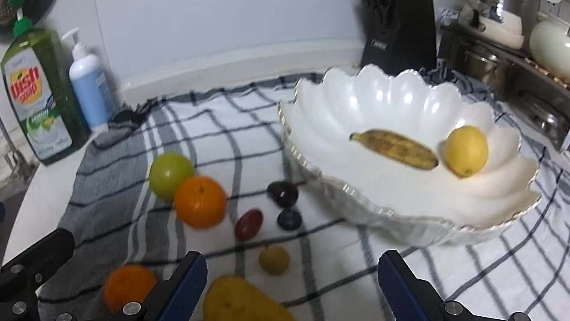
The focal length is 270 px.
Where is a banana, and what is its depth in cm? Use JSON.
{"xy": [395, 149], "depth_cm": 26.9}
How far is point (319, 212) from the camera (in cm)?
24.2
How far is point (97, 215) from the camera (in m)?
0.233
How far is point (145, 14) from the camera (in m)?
0.331
